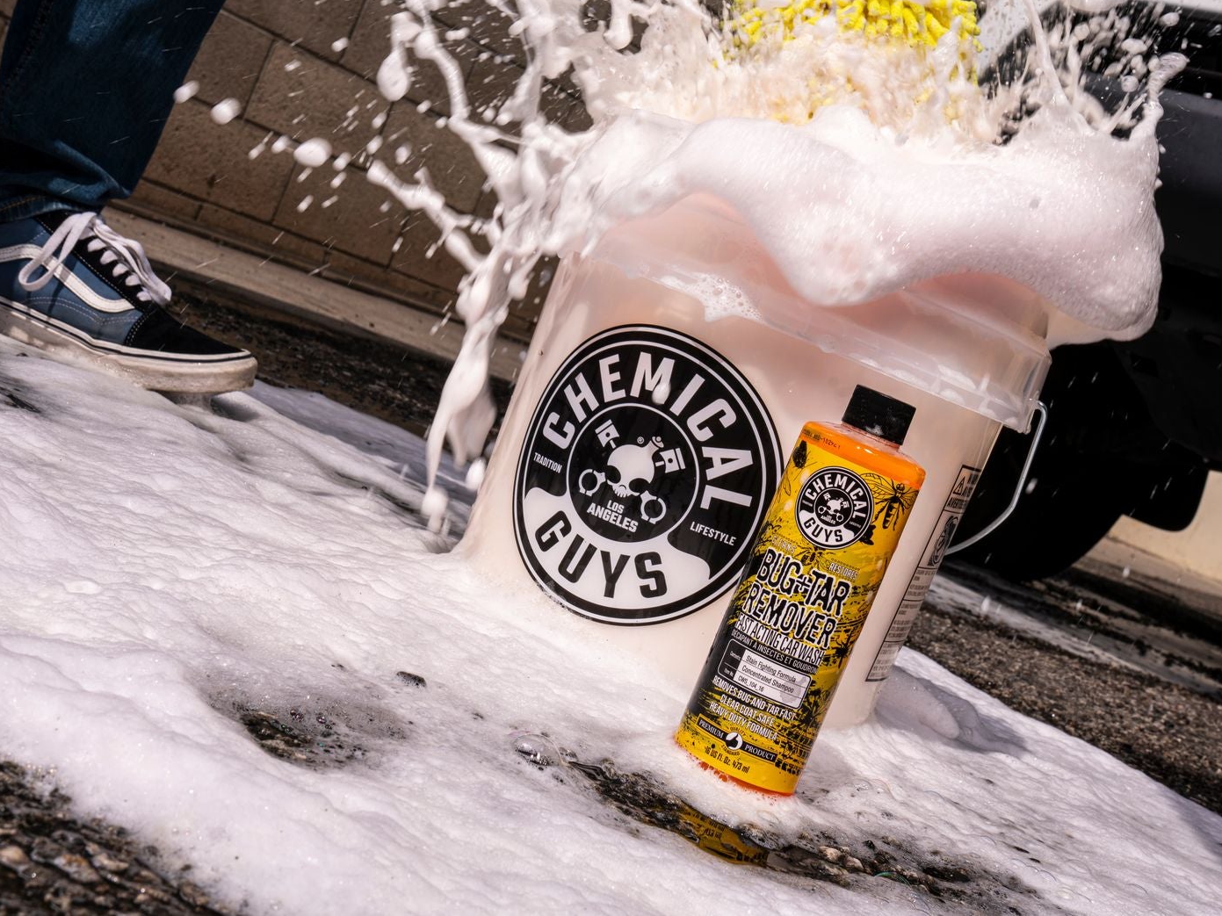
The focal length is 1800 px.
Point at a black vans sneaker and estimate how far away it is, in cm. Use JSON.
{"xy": [72, 298], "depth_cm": 128.7}
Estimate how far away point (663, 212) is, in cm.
101.8
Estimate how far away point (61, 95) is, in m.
1.291
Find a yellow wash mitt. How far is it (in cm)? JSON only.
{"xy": [856, 11], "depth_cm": 103.1}
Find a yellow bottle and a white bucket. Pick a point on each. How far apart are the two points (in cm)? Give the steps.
Yellow bottle: pixel (803, 595), depth ≈ 92.6 cm
White bucket: pixel (717, 422), depth ≈ 100.6 cm
Difference in the image plane ≈ 9.5 cm
Depth difference = 100.6 - 92.6 = 8.0 cm
Straight-line distance = sqrt(difference in the image plane^2 + depth difference^2) = sqrt(9.5^2 + 8.0^2) = 12.4 cm
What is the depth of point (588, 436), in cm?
104.4
